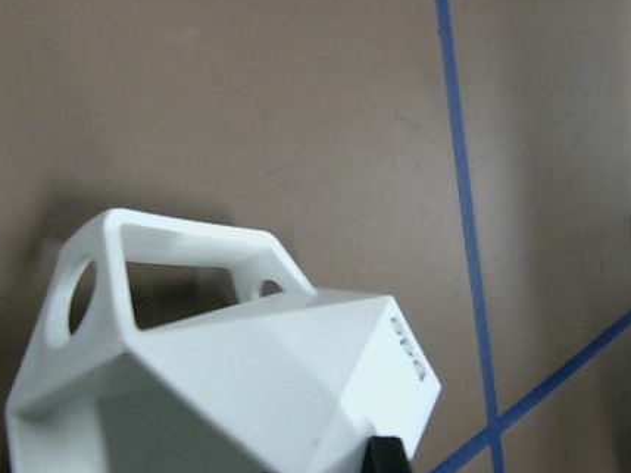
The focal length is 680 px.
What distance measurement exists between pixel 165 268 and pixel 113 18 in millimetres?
77

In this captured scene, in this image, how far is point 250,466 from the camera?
0.201 metres

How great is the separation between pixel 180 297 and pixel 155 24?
0.086 meters

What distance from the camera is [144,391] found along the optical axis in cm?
18.5

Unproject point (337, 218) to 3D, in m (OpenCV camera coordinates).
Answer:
(0.009, -0.007, 0.270)

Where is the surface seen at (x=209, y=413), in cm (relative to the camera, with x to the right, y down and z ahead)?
(-2.1, 3.5, 13.6)

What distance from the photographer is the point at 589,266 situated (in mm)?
433

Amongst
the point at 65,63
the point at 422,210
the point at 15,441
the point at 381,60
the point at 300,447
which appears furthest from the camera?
the point at 422,210

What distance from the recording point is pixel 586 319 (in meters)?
0.432

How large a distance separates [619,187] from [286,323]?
14.32 inches

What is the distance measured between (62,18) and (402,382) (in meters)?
0.139

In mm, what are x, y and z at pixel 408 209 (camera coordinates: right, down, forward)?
(41, -12, 302)

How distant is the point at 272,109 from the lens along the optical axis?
0.244 meters

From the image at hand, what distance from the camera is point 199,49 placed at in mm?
220

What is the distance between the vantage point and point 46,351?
16.2 cm

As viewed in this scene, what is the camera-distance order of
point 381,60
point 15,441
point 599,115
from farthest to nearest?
point 599,115
point 381,60
point 15,441

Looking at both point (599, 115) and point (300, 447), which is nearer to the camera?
point (300, 447)

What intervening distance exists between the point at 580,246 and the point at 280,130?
0.827ft

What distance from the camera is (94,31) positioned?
195mm

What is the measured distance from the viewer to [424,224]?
311mm

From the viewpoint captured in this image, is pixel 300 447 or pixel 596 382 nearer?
pixel 300 447
